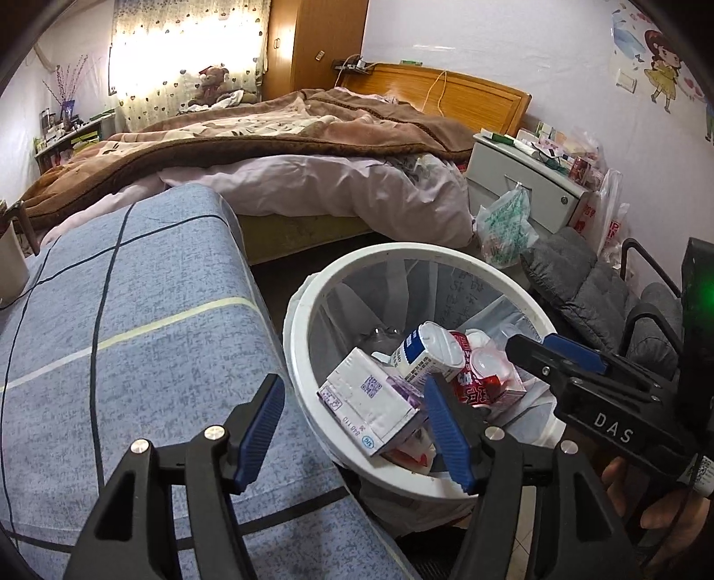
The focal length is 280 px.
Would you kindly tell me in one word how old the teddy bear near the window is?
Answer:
Unknown
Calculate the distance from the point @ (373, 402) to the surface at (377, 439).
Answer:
About 0.8 inches.
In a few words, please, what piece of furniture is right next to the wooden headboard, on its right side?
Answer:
A light grey bedside cabinet
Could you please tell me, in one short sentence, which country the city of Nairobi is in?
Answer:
Nairobi is in Kenya.
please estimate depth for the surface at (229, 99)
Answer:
About 63.2 inches.
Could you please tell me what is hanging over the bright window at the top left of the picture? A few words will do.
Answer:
A patterned, light-coloured curtain
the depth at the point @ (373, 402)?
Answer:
About 5.3 inches.
